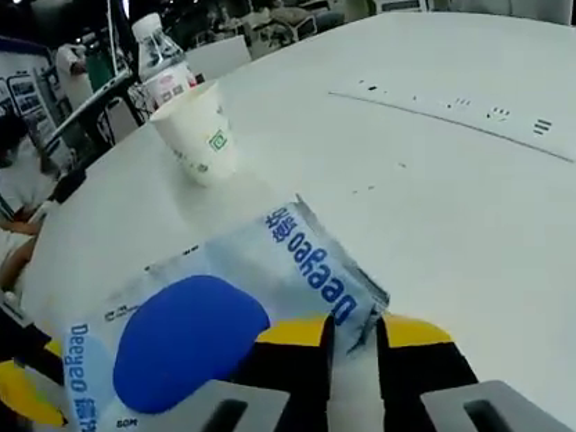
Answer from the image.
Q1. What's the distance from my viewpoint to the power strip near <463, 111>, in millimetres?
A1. ~225mm

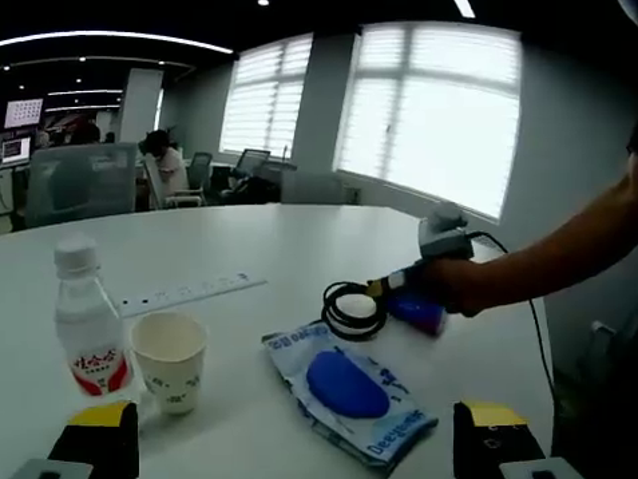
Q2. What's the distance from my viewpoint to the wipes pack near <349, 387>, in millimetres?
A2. ~269mm

